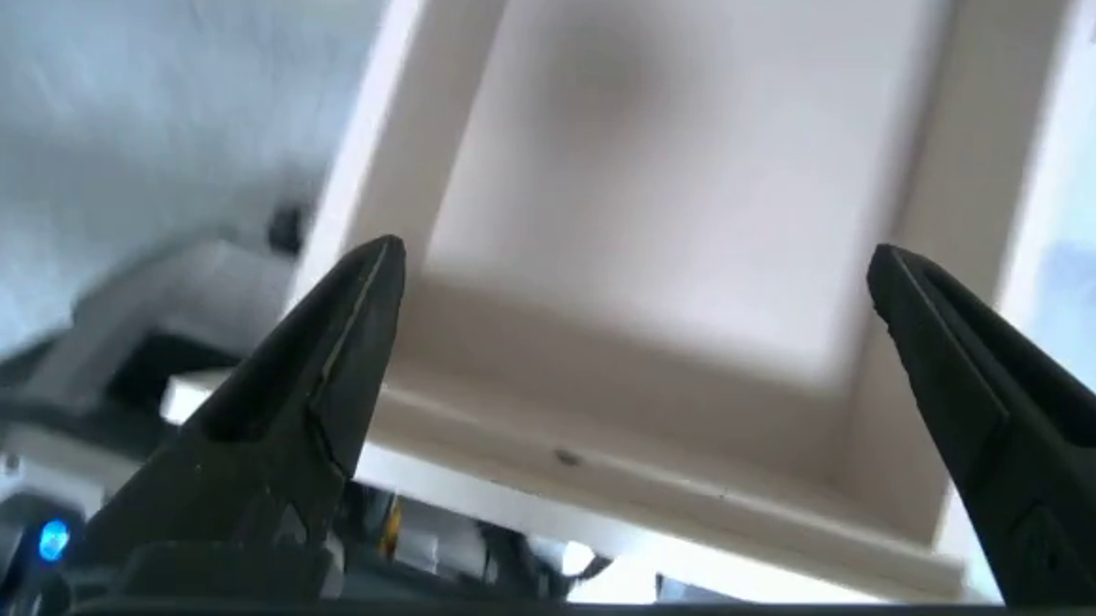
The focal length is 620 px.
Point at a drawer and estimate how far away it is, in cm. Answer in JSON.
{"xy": [671, 114], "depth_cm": 45.4}
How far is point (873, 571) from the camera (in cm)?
29.1
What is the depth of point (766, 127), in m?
0.453
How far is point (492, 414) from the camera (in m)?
0.337
